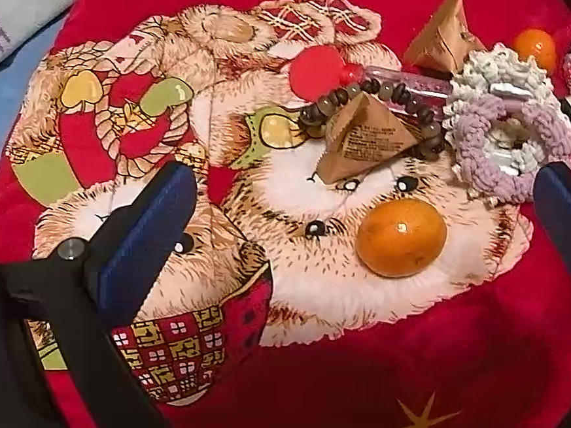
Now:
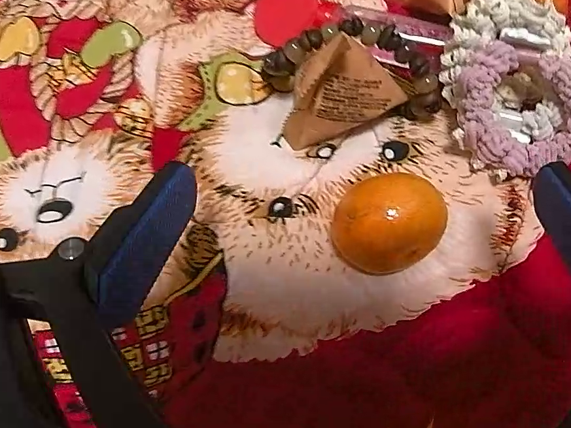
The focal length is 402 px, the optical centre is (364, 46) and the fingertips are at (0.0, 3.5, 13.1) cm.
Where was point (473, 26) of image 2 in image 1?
[469, 82]
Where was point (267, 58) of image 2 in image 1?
[302, 111]
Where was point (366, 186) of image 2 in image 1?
[381, 208]
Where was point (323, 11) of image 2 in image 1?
[347, 71]
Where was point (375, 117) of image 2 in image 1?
[391, 157]
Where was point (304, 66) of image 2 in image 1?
[334, 118]
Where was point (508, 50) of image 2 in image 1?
[496, 101]
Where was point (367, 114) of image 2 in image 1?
[384, 154]
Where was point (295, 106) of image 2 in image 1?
[327, 149]
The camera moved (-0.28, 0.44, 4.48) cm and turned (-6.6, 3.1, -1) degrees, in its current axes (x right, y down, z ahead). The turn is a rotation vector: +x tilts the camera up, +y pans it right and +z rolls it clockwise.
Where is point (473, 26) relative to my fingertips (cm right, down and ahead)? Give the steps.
Match in image 1: (469, 82)
Lens distortion: small
With the camera's turn undone = (469, 82) rotated by (6.6, -3.1, 1) degrees = (445, 37)
Disparity in x = 445 − 473 = -28 px
Pixels from centre = 445 − 364 = 81 px
Depth = (focal length × move right − pixels from centre × move ahead) / disparity = (402 × (-0.28) − 81 × 4.48) / (-28) = (-112.56 − 362.88) / (-28) = -475.44 / (-28) = 17.0 cm
Right of the camera ≈ 4.8 cm
Down from the camera ≈ -0.9 cm
Offset = (right, down, depth) − fingertips = (4.8, -0.9, 17.0) − (0.0, 3.5, 13.1) = (4.8, -4.4, 3.9) cm
Between the fingers? no
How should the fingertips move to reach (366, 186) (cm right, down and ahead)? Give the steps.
Match in image 1: (381, 208)
Lens distortion: too large to triangulate
Depth ≈ 13.5 cm
Right of the camera ≈ 0.1 cm
Down from the camera ≈ 4.9 cm
Offset = (right, down, depth) − fingertips = (0.1, 4.9, 13.5) − (0.0, 3.5, 13.1) = (0.1, 1.4, 0.4) cm
Between the fingers? maybe
